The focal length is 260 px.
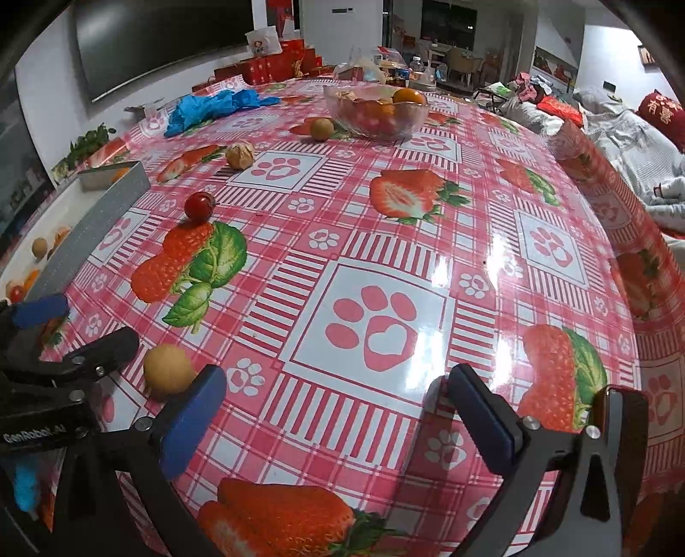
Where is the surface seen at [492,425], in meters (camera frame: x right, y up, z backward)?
(0.051, -0.043, -0.066)

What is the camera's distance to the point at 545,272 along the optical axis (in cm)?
14.9

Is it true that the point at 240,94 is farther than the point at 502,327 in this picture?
Yes

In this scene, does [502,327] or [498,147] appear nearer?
[502,327]

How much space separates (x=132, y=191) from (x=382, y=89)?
33.6 cm

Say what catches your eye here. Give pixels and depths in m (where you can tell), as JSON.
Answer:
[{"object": "red cushion", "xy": [661, 112]}, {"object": "tablecloth", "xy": [428, 223], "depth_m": 0.173}, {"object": "brown fruit", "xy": [167, 369], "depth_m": 0.096}]

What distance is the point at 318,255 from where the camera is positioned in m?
0.16

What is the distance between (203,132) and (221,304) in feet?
1.10

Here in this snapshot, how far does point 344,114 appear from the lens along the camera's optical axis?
0.24 metres

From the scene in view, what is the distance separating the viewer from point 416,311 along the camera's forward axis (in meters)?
0.13

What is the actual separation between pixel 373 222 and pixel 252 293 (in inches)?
3.61

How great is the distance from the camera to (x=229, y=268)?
0.15 m

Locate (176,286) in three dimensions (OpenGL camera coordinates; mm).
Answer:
(-100, 4, -144)

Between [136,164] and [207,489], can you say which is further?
[136,164]

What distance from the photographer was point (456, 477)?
0.276 ft

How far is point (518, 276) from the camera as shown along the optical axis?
14.7 centimetres

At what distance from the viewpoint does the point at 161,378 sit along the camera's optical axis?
9.4 cm

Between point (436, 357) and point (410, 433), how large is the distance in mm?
39
